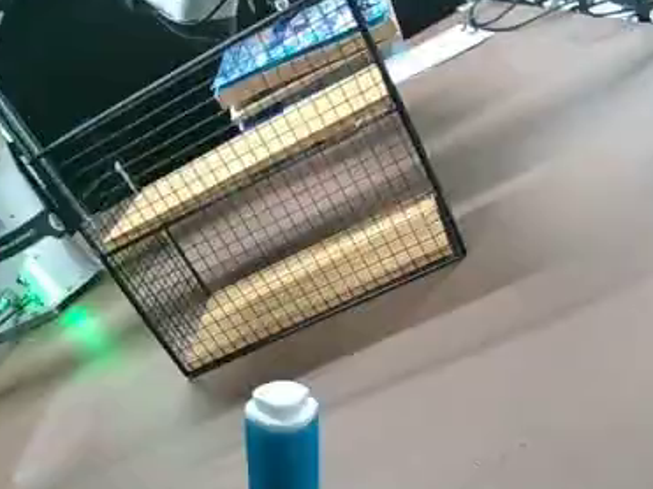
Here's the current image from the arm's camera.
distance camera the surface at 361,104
Its depth is about 56.8 cm.
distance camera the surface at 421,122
Its depth is about 105.1 cm.
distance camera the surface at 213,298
Its depth is about 76.6 cm.
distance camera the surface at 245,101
Its depth is about 64.9 cm.
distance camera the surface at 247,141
Its depth is about 62.0 cm.
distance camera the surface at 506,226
Its depth is about 61.9 cm.
